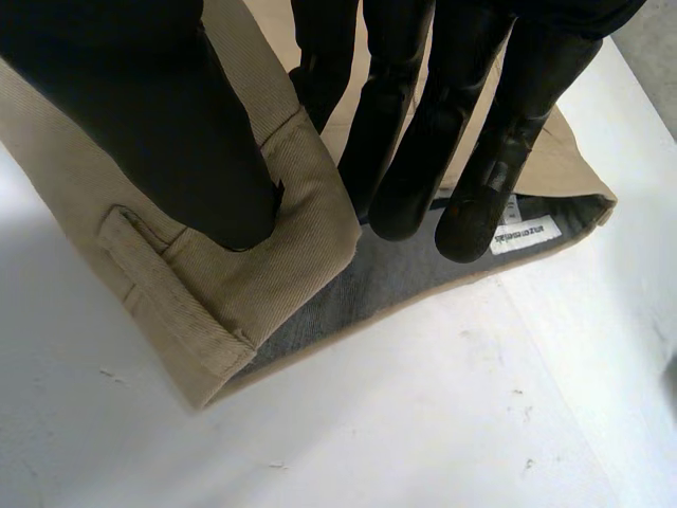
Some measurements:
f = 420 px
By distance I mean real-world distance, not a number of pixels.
- If I drew a straight line from the spot at pixel (404, 384) to the spot at pixel (80, 400), how long would it be?
- 0.123 m.
- Depth to the spot at pixel (502, 332), please.
- 0.230 m.
- What's the depth of the spot at pixel (427, 234) in this frame?
- 0.225 m.
- whats closer to the camera the spot at pixel (525, 433) or the spot at pixel (159, 461)
- The spot at pixel (159, 461).
